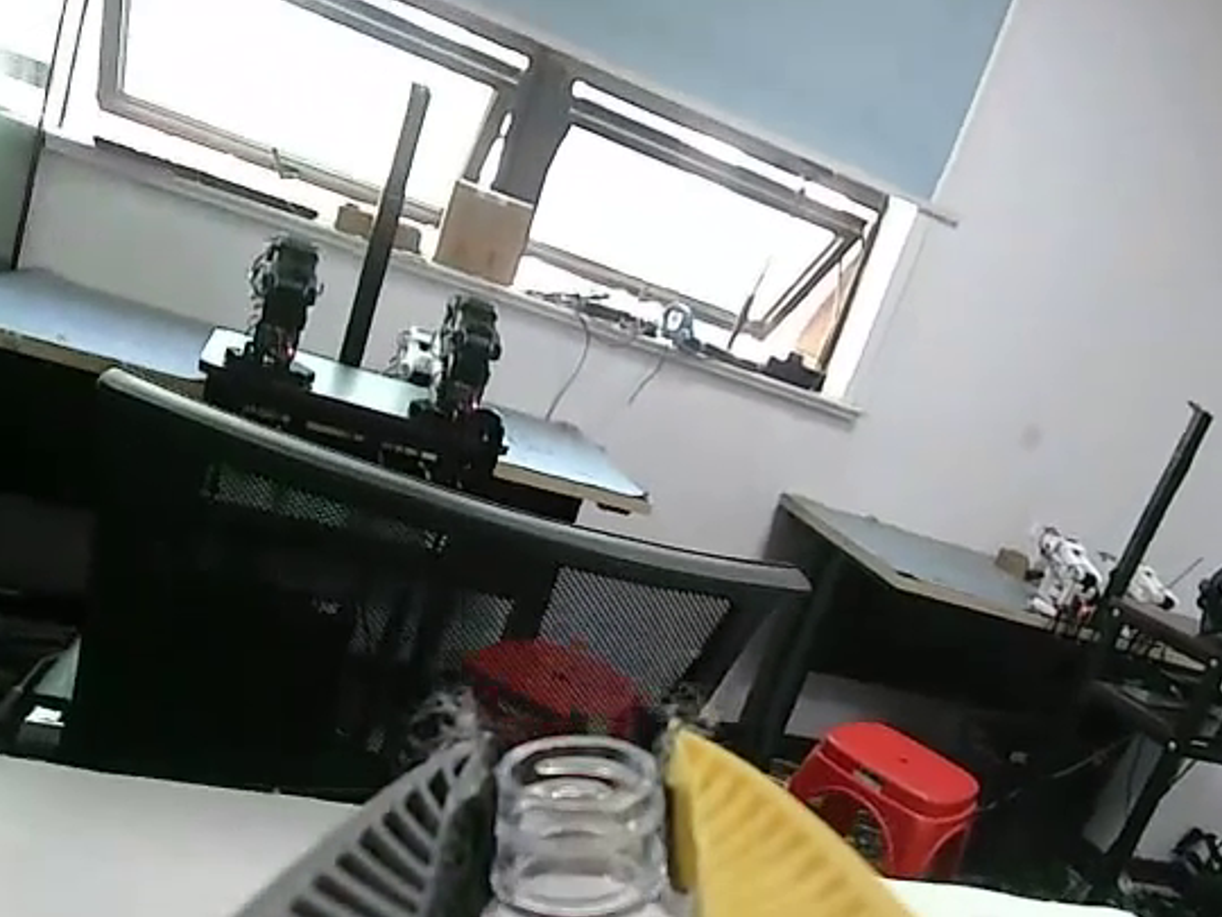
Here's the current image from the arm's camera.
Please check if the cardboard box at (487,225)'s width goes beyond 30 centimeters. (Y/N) N.
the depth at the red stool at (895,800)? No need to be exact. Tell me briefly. Around 182 centimeters.
